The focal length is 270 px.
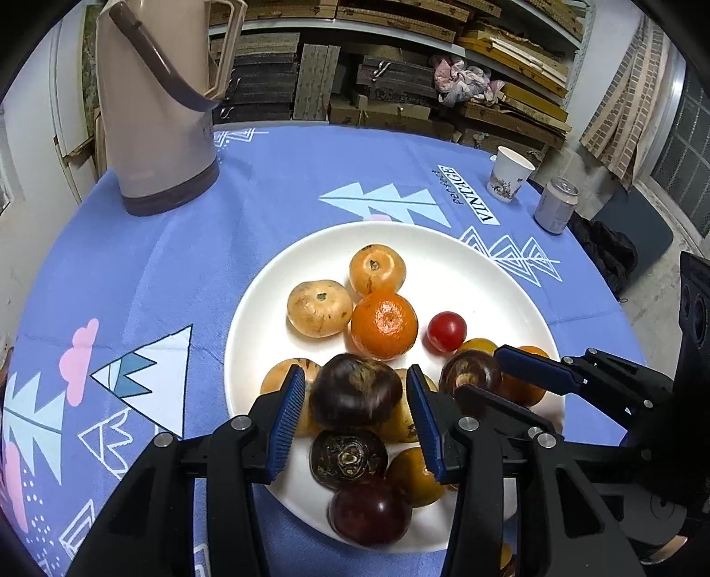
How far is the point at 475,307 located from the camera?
9.34 inches

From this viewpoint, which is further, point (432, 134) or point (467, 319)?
point (432, 134)

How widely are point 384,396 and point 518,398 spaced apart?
4.31 inches

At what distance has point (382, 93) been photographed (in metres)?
0.966

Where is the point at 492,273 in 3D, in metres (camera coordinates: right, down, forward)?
(0.131, -0.027, 0.237)

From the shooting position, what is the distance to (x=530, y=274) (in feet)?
0.976

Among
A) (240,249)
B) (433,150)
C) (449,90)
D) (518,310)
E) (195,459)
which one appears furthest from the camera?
(449,90)

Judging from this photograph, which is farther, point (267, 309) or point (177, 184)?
point (177, 184)

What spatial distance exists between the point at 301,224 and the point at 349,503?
0.847 feet

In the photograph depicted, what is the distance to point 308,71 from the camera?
2.821 ft

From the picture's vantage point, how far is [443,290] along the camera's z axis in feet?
0.798

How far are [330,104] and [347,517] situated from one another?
141.8 centimetres

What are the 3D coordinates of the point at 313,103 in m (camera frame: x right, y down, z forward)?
(-0.193, -0.911, 1.001)

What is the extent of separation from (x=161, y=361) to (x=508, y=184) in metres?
0.520

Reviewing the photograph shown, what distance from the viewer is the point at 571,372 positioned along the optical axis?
0.114m

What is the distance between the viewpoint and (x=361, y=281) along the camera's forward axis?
0.655ft

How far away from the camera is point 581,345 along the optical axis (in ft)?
0.793

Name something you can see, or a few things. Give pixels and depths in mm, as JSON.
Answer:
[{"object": "dark round fruit", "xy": [355, 391], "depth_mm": 121}, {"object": "white plate", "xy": [479, 266], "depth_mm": 242}]
